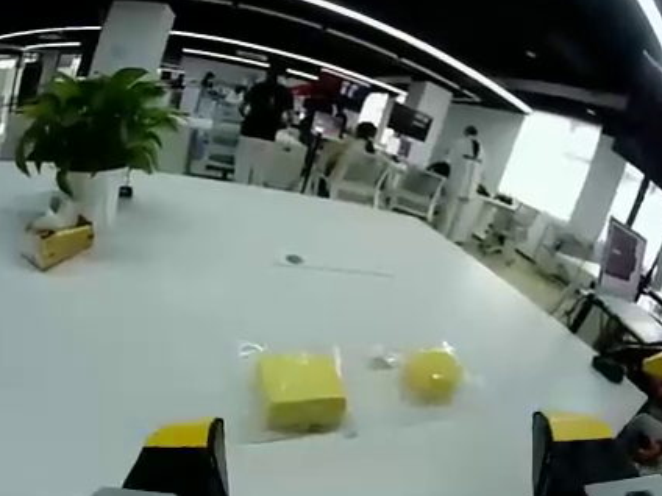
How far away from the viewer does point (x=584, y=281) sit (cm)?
171.2 cm or so.
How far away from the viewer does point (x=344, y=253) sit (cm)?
81.2 cm or so.
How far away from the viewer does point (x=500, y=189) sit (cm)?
528.9 cm or so.
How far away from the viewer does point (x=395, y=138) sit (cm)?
386.3 cm or so.
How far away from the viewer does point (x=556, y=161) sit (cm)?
442.9 cm or so.
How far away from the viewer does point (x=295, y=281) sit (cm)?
61.7 cm or so.
